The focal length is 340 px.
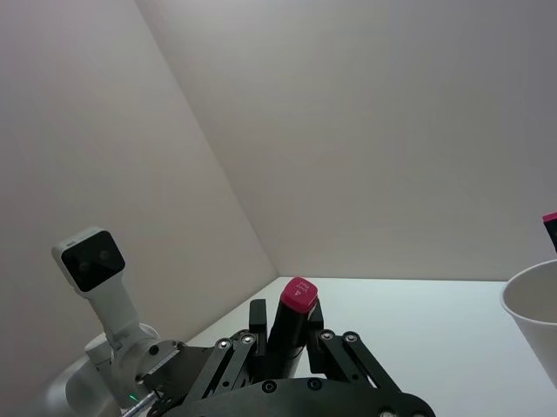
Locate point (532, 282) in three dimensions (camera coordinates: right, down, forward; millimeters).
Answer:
(207, 60, 275)

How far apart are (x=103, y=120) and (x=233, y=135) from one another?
28.0 centimetres

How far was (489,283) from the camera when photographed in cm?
47.5

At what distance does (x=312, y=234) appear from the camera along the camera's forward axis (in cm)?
75.4

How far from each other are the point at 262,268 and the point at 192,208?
0.808ft

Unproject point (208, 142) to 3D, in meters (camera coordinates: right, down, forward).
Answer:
(-0.176, -0.173, 0.882)

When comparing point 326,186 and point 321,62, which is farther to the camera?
point 326,186

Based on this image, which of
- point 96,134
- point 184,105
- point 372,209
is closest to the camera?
point 372,209

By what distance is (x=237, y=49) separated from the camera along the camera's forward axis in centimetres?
63.9

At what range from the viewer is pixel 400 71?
0.442 metres

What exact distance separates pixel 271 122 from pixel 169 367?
500 millimetres

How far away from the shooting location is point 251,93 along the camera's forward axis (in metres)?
0.675

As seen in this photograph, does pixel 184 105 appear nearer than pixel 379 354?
No

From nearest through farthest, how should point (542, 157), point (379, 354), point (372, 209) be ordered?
point (542, 157) → point (379, 354) → point (372, 209)

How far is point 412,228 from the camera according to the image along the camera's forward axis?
549 mm

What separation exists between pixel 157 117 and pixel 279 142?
313 mm

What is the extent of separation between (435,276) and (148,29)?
0.807 m

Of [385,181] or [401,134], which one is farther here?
[385,181]

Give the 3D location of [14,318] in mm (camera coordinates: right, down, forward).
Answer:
(-483, 202, 625)

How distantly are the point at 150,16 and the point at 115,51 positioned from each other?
13.3cm

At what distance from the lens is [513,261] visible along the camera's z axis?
1.464 feet

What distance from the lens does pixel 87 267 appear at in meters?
0.278

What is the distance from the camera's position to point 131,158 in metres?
0.756
